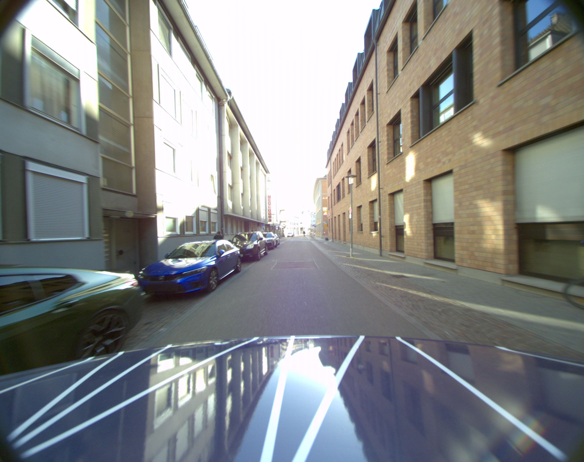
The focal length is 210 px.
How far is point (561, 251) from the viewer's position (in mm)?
4523

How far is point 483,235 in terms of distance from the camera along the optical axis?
5.66 metres

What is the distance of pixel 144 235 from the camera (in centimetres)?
801

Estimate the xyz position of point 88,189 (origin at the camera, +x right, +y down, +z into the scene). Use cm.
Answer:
(-544, -116, 545)

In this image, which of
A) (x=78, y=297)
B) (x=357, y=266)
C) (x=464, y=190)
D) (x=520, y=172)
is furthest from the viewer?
(x=357, y=266)

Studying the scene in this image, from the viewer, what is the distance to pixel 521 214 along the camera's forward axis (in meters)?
5.01

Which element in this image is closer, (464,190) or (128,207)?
(464,190)

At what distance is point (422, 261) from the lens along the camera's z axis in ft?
27.2

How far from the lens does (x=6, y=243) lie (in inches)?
153

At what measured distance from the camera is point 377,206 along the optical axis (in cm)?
1253

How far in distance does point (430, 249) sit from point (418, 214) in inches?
59.5

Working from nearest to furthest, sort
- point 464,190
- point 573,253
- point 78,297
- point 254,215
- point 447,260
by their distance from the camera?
point 78,297, point 573,253, point 464,190, point 447,260, point 254,215

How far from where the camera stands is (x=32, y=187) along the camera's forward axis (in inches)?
169

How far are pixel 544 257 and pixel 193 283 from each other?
8353 mm

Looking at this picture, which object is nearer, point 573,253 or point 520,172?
point 573,253

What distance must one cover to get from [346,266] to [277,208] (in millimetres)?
39182

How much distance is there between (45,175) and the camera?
452 cm

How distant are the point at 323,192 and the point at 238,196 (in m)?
31.2

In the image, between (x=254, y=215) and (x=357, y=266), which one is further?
(x=254, y=215)

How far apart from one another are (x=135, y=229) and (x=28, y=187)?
3.86 metres

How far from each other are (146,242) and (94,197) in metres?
2.79

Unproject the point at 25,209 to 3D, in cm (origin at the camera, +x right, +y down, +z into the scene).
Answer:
(-546, -49, 419)

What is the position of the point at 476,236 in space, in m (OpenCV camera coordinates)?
(5.25, 0.08, 5.87)
